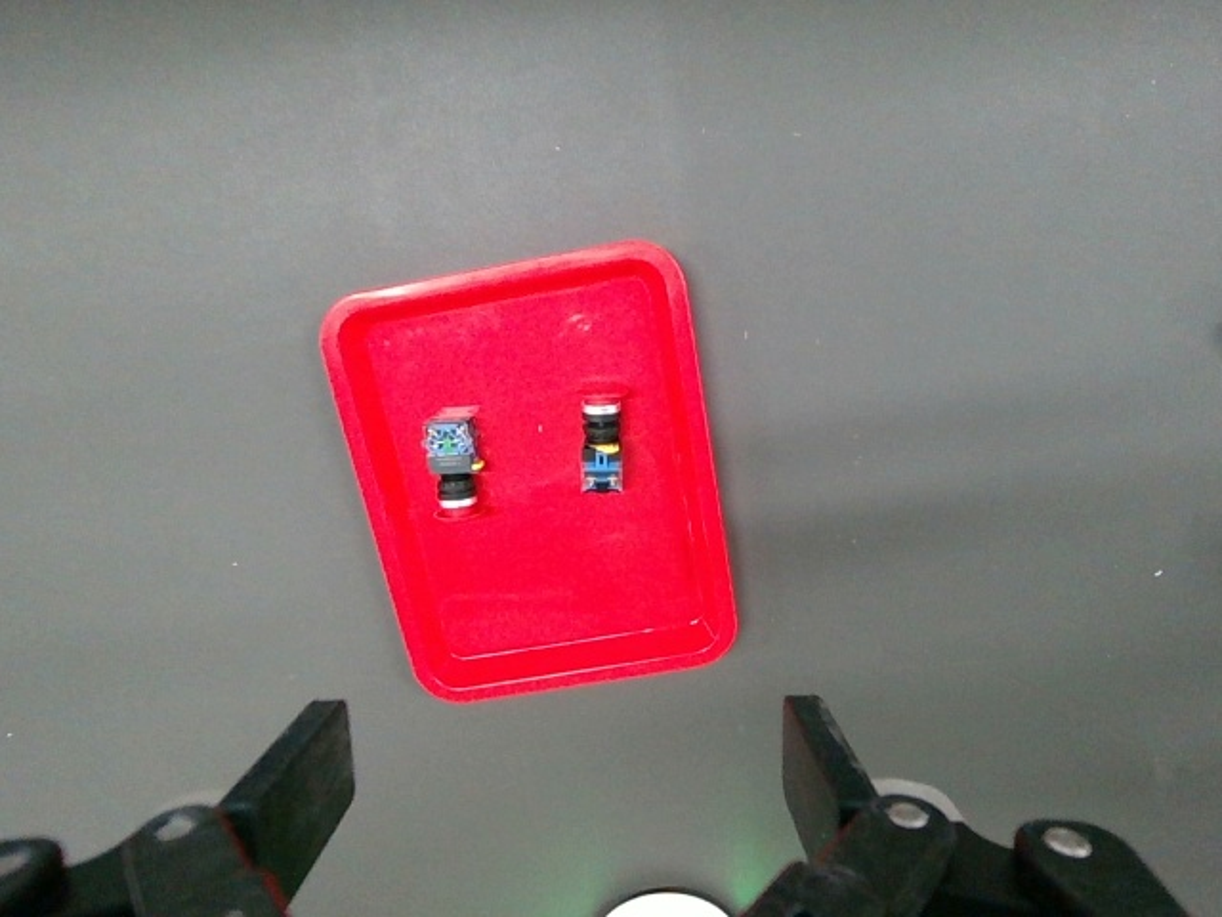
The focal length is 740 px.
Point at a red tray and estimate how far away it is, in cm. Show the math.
Position in the image: (558, 587)
Edges: (494, 269), (574, 683)
Span in the image = sqrt((574 - 494)**2 + (683 - 269)**2) = 422 px
Real span ~ 33.3 cm
Depth = focal length * real span / span in the image = 740 * 33.3 / 422 = 58.4 cm
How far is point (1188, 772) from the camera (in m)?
0.647
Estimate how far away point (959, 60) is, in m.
0.501
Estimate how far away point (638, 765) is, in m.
0.653
